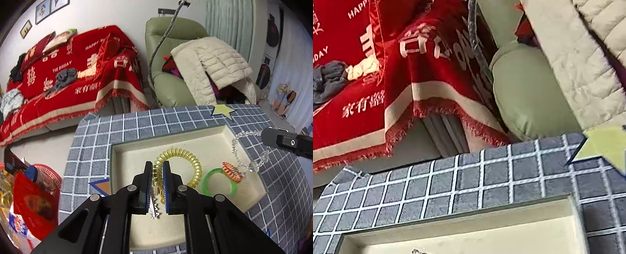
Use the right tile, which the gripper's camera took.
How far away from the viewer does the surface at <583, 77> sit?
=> 55.0 cm
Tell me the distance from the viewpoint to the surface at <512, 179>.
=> 35.6 cm
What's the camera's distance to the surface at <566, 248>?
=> 25.7 cm
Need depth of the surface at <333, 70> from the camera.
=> 132.8 cm
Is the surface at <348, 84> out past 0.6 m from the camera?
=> yes
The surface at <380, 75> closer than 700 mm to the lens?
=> no
